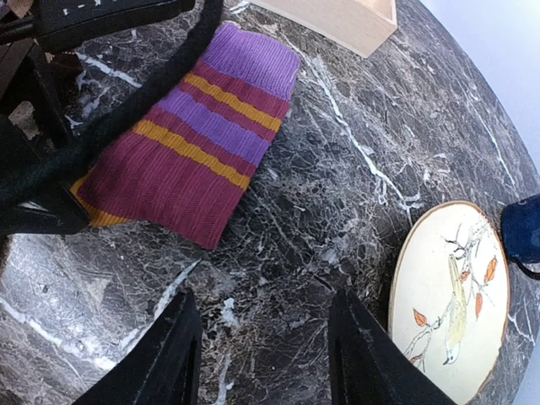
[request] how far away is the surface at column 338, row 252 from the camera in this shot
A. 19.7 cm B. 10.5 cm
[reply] A.
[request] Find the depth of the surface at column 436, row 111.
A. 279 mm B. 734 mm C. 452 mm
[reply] A.
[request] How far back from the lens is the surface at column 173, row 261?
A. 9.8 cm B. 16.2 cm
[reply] B.
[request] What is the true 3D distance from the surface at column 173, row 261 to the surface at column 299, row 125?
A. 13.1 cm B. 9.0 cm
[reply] A.
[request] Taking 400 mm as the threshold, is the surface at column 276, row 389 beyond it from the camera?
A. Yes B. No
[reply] B.
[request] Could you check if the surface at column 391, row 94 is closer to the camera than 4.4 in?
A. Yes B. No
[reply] B.
